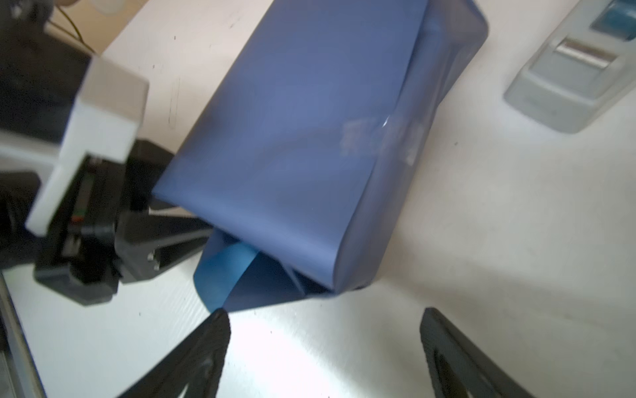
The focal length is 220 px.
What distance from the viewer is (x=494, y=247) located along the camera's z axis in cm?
14.3

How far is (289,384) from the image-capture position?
0.15 m

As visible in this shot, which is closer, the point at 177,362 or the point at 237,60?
the point at 177,362

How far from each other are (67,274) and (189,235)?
0.06 metres

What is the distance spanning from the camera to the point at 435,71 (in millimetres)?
112

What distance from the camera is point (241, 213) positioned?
109mm

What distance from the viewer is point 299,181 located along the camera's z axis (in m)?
0.10

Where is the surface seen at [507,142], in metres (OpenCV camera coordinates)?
(0.135, -0.036, 0.162)

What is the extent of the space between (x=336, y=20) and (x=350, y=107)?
6.5 cm

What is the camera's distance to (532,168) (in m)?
0.15

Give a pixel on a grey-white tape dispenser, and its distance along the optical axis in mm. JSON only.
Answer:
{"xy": [578, 69], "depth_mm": 128}

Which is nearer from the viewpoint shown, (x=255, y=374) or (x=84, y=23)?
(x=255, y=374)

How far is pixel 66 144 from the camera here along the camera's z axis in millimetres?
96

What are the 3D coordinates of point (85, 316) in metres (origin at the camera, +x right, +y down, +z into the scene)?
(-0.236, 0.113, 0.222)

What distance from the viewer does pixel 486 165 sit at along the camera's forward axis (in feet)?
0.53

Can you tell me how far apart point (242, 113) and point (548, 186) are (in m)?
0.20

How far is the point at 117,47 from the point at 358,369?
2.206ft
